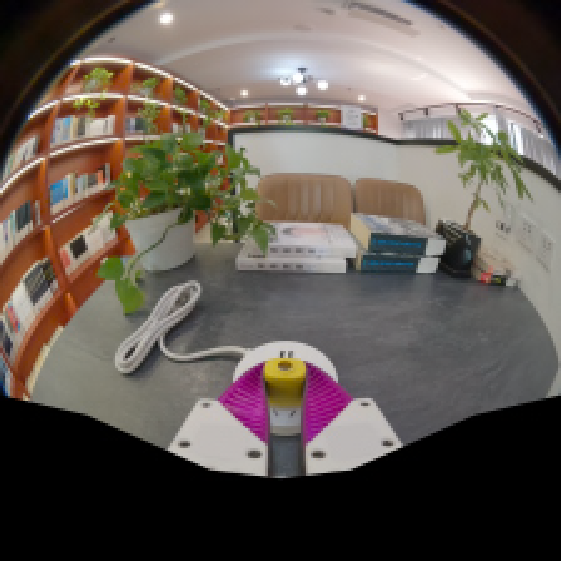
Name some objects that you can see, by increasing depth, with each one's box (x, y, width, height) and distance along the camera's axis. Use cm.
1. potted green leafy plant: [98, 133, 175, 180], 30.7 cm
2. blue and black book: [351, 213, 95, 45], 38.2 cm
3. white book: [235, 243, 111, 30], 42.1 cm
4. white book: [245, 223, 113, 35], 43.9 cm
5. brown leather chair: [255, 173, 98, 55], 85.4 cm
6. brown leather chair: [353, 178, 73, 47], 91.9 cm
7. potted green leafy plant: [316, 110, 15, 15], 357.0 cm
8. potted green leafy plant: [278, 108, 15, 17], 360.8 cm
9. potted green leafy plant: [243, 110, 20, 15], 362.8 cm

